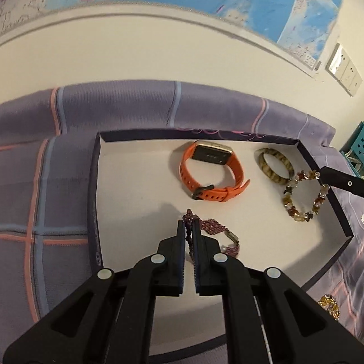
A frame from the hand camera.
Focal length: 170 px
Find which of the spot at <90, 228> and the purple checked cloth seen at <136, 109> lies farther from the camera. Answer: the purple checked cloth seen at <136, 109>
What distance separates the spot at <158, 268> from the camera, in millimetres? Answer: about 73 millimetres
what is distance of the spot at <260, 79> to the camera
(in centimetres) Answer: about 24 centimetres
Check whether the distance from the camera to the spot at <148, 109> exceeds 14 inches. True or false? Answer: false
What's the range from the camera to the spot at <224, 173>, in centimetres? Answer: about 19 centimetres
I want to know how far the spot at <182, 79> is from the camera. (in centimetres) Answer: about 22 centimetres
